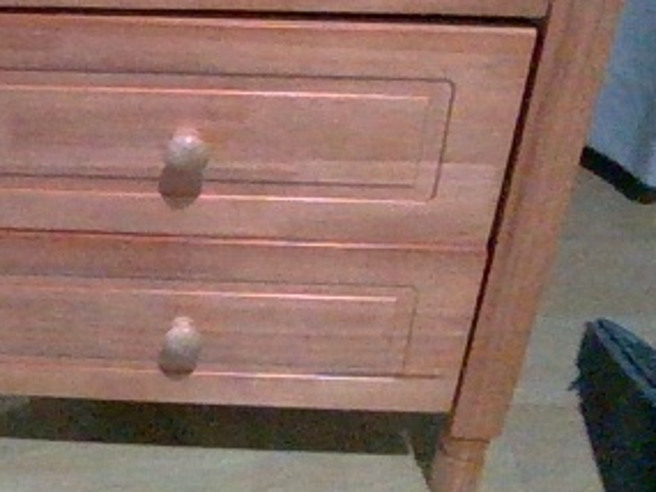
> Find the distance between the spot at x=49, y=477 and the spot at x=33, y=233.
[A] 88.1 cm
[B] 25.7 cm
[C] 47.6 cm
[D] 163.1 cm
[B] 25.7 cm
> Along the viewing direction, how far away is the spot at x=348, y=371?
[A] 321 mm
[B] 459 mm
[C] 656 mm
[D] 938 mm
[C] 656 mm
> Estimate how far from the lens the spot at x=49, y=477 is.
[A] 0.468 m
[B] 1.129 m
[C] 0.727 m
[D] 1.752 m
[C] 0.727 m
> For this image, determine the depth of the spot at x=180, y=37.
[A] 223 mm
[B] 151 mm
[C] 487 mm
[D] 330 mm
[C] 487 mm
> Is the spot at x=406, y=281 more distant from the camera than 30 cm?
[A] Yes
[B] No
[A] Yes
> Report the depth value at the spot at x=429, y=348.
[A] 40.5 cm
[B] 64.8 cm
[B] 64.8 cm
